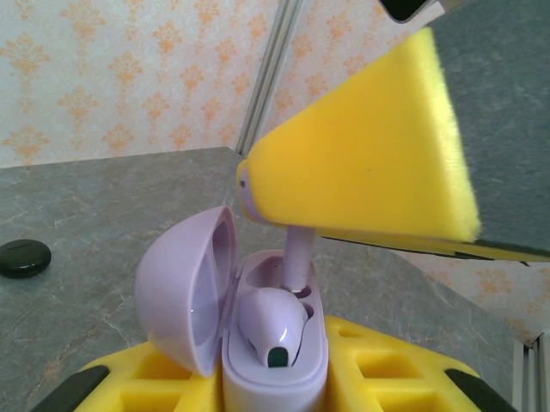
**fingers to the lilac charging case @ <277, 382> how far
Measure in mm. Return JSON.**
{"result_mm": 37}

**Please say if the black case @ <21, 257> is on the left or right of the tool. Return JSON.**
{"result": "left"}

